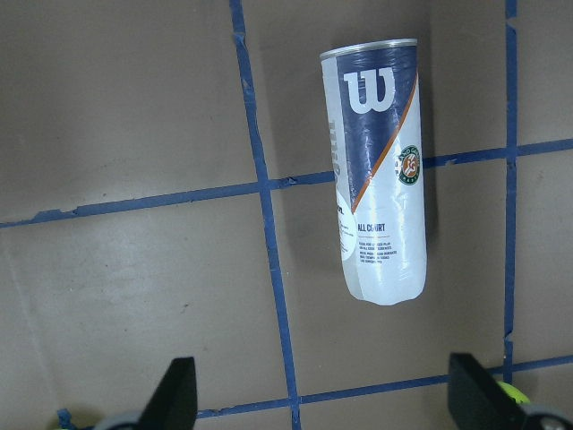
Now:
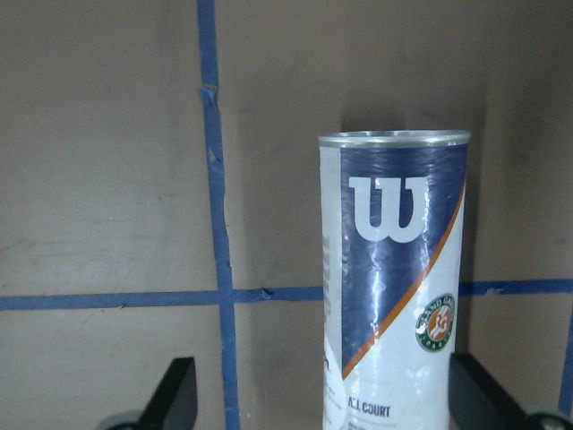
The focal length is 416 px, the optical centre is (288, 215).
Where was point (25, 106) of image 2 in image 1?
[112, 60]
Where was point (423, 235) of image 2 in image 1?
[394, 105]
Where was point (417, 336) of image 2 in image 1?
[396, 172]
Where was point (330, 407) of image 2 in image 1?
[346, 239]
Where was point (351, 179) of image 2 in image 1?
[345, 75]
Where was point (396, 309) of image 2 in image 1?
[381, 156]
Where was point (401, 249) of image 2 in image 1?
[381, 116]
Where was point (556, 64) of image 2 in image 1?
out of view
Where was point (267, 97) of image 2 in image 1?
[280, 37]
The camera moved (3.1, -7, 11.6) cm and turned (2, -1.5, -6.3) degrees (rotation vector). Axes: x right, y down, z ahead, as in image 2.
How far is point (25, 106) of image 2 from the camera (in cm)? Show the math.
Same point in image 1: (112, 60)
Lens distortion: small
Corrected for the turn = (112, 60) rotated by (-2, 1.5, 6.3) degrees = (144, 60)
Shift in x = 144 - 25 = 119 px
Pixels from centre = 144 - 288 = -144 px
Depth = (focal length * move right - pixels from centre * move ahead) / shift = (416 * 3.1 - (-144) * 11.6) / 119 = (1289.6 - (-1670.4)) / 119 = 2960 / 119 = 24.9 cm
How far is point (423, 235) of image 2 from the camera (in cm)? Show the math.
Same point in image 1: (394, 105)
Lens distortion: small
Corrected for the turn = (394, 105) rotated by (-2, 1.5, 6.3) degrees = (415, 132)
Shift in y = 132 - 235 = -103 px
Pixels from centre = 132 - 215 = -83 px
Depth = (focal length * move down - pixels from centre * move ahead) / shift = (416 * (-7) - (-83) * 11.6) / (-103) = (-2912 - (-962.8)) / (-103) = -1949.2 / (-103) = 18.9 cm
